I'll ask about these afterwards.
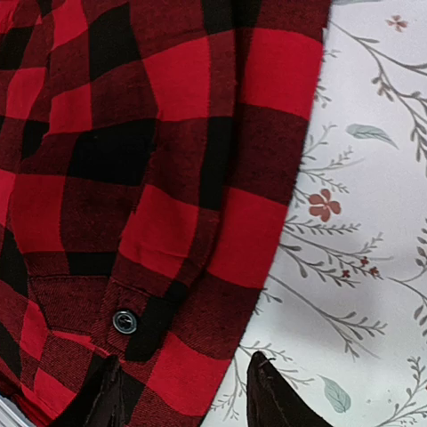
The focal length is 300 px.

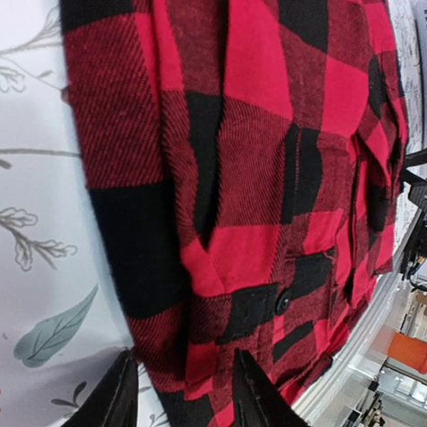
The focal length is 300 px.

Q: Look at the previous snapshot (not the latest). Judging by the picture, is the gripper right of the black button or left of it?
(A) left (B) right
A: (B) right
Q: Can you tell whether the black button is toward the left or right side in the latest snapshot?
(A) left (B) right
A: (B) right
